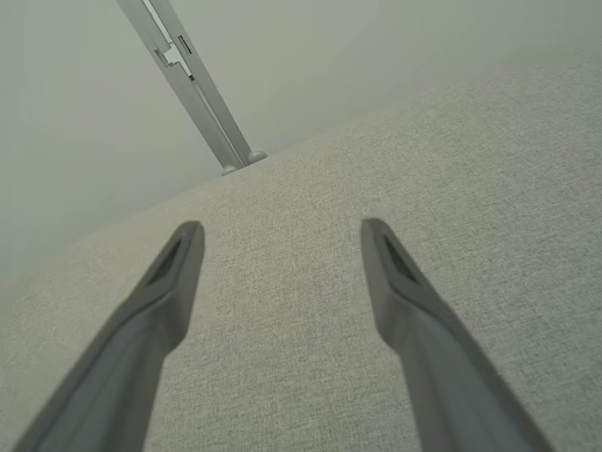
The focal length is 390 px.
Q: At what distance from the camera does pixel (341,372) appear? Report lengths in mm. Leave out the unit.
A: 228
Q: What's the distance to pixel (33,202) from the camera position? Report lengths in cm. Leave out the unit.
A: 84
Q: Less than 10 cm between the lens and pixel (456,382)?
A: Yes.
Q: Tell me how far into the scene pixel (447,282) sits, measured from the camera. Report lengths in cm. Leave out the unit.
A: 24
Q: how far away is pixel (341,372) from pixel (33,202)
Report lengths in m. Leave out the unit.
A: 0.89
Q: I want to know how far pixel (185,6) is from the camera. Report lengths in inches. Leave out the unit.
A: 25
